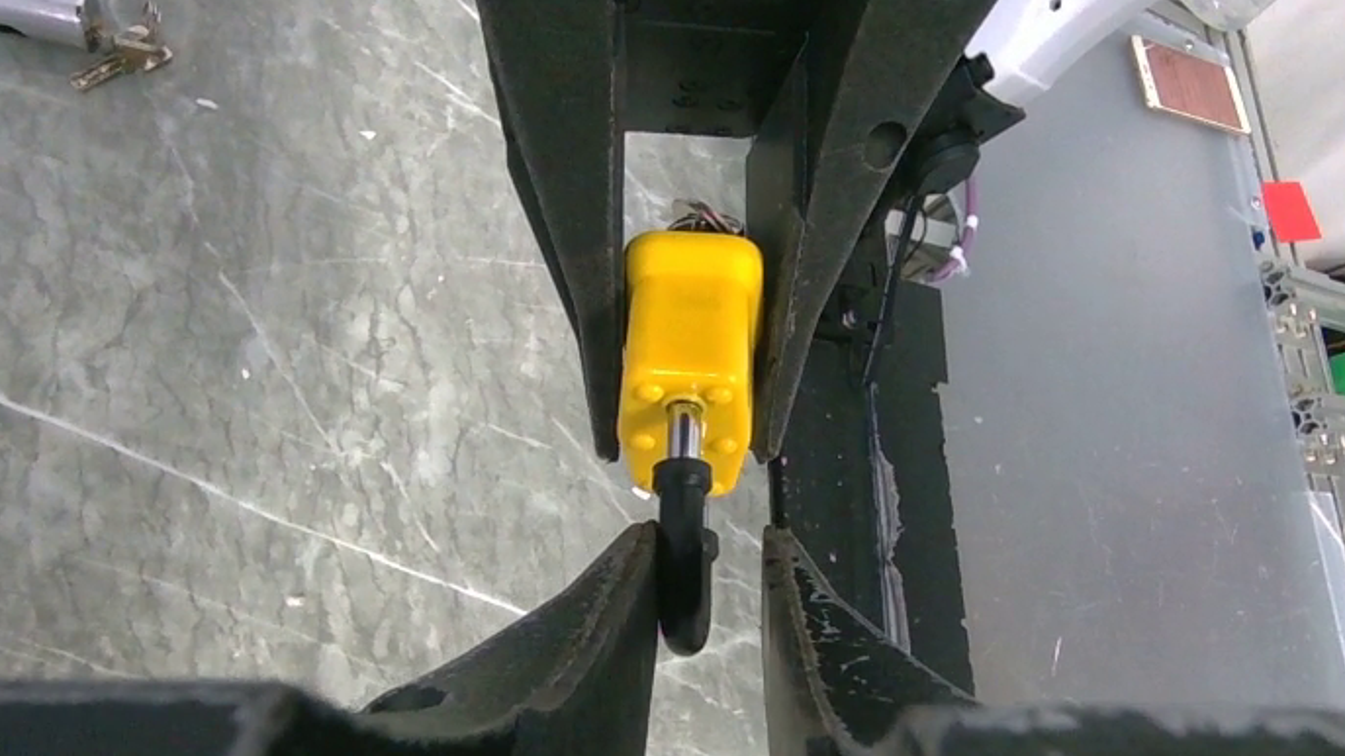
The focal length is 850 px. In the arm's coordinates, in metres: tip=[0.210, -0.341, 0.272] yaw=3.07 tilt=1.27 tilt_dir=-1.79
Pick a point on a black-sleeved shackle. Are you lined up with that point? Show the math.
Black-sleeved shackle: at (682, 582)
Where the gripper would land if it went straight down: (711, 543)
Error right in the picture ≈ -0.005 m
Error up in the picture ≈ -0.007 m
Picture right, in the arm's axes = (cos(yaw), sin(yaw)) = (cos(3.07), sin(3.07)) = (-0.997, 0.072)
Picture up, in the arm's axes = (-sin(yaw), cos(yaw)) = (-0.072, -0.997)
Move = error right × picture right + error up × picture up = -0.005 × (-0.997, 0.072) + (-0.007) × (-0.072, -0.997) = (0.005, 0.007) m
Target = tip + move = (0.210, -0.341) + (0.005, 0.007) = (0.215, -0.334) m
Length of the move = √(0.005² + 0.007²) = 0.009 m
Lined up (within 0.02 m)? 0.009 < 0.02, so yes
